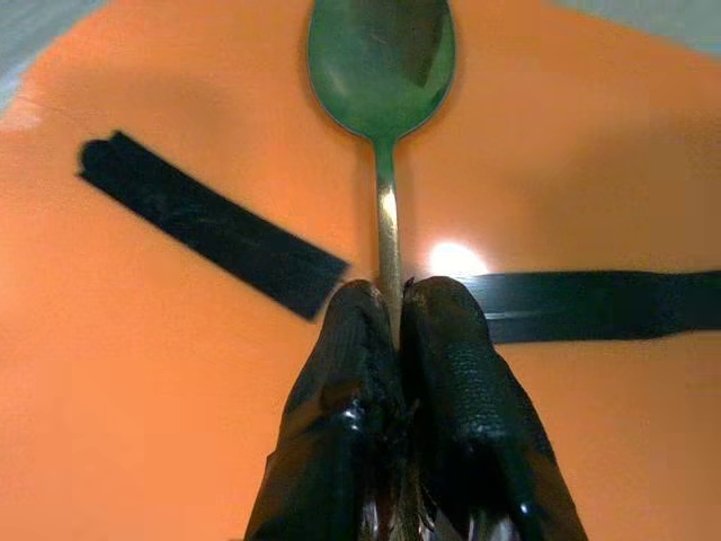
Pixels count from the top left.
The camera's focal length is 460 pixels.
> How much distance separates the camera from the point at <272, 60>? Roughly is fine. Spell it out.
thirteen centimetres
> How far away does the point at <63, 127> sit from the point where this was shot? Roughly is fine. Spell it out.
fourteen centimetres
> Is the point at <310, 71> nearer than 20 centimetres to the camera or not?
yes
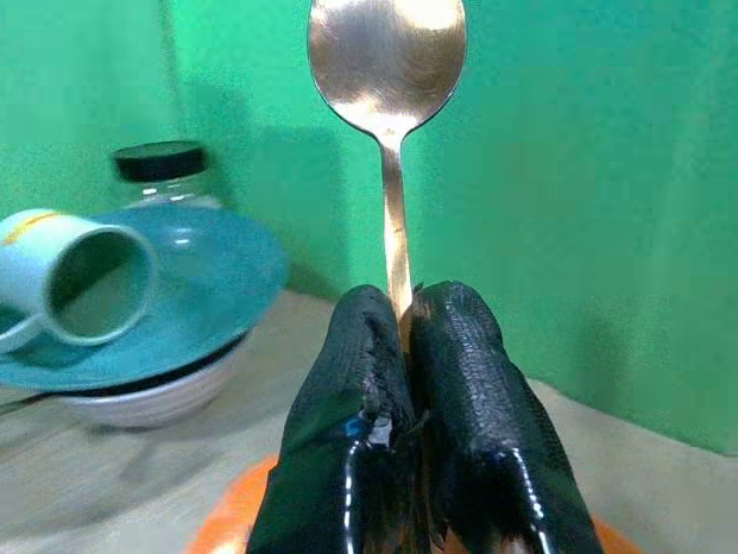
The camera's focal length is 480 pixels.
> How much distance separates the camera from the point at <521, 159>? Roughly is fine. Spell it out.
twenty-eight centimetres
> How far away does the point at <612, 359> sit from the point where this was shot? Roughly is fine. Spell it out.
twenty-nine centimetres
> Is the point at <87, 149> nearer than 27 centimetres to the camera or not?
no
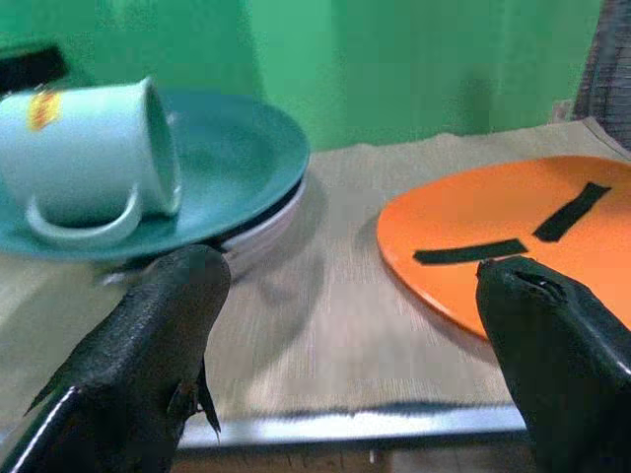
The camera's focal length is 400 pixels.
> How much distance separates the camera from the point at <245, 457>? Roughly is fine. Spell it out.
twenty centimetres
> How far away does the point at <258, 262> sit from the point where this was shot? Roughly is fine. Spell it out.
thirty centimetres
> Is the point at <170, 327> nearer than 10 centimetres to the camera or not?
yes
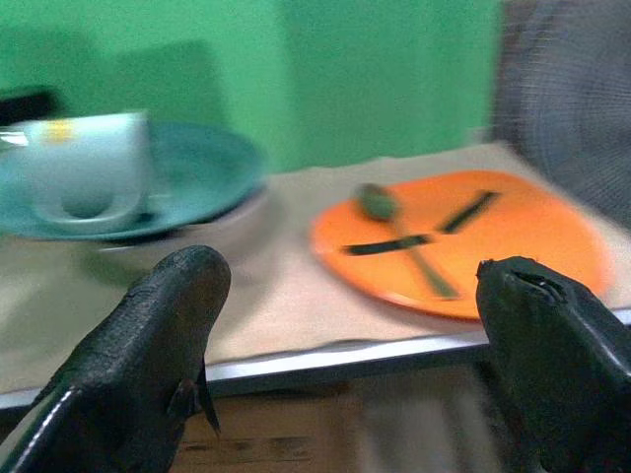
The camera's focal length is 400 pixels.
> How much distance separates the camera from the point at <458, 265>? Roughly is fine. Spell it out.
thirty centimetres
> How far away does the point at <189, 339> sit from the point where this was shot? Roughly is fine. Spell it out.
eight centimetres
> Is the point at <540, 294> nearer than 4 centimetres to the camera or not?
no
